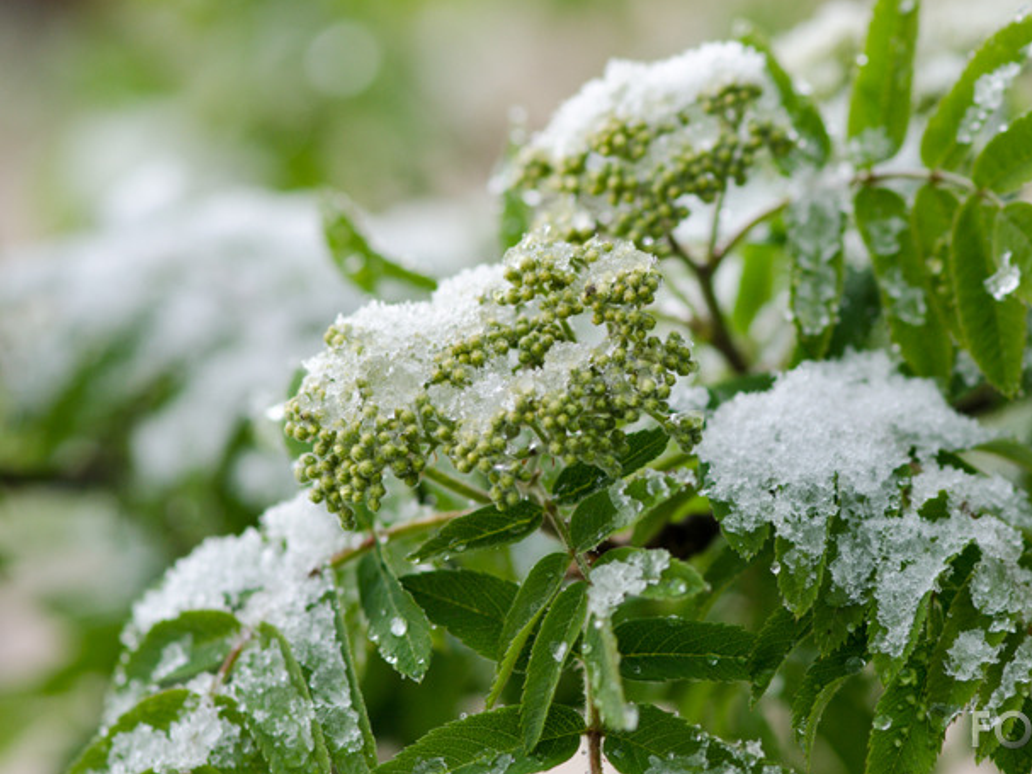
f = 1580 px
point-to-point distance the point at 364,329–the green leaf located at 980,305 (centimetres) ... 12.1
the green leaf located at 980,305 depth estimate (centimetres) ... 31.4
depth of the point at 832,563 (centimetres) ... 28.5
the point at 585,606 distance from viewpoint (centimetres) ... 28.1
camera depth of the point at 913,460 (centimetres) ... 30.6
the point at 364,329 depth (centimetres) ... 28.7
